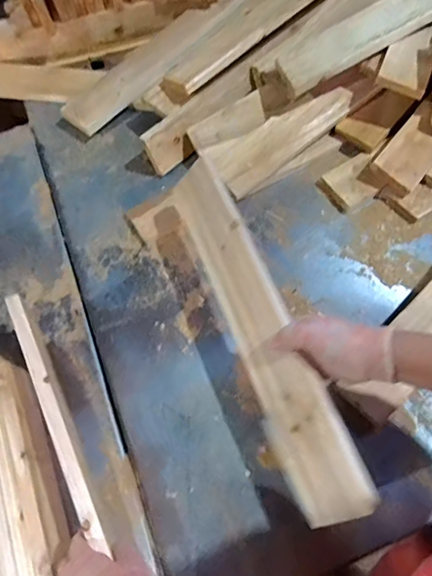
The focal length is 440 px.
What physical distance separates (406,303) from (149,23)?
847mm

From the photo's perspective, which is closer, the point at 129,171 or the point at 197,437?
the point at 197,437

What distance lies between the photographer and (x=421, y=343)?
473 millimetres

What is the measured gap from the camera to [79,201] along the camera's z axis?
2.693ft

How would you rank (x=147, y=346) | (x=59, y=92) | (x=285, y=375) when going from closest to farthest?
(x=285, y=375), (x=147, y=346), (x=59, y=92)

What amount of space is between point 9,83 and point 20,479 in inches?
32.45

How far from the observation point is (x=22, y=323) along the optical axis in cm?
58.0

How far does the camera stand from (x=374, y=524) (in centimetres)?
54.8

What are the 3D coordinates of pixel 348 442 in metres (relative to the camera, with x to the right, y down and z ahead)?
(0.147, 0.172, 0.485)

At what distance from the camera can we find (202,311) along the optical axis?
70.5 centimetres

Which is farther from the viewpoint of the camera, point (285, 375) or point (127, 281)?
point (127, 281)

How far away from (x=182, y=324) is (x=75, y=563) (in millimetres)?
348

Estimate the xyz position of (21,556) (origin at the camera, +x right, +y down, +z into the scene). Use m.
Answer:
(-0.226, 0.311, 0.506)

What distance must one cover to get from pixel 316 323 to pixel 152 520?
34.2 cm

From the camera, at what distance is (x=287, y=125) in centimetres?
80.6

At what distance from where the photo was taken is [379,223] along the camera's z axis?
0.763 meters

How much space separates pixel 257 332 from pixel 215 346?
0.407ft

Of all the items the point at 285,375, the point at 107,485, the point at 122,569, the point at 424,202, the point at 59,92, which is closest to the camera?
the point at 122,569

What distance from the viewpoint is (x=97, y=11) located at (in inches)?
38.40

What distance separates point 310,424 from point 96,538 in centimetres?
26.3

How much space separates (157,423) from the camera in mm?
634

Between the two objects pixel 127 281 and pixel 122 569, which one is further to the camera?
pixel 127 281

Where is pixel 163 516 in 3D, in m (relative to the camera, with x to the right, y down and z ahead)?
(-0.070, 0.303, 0.577)
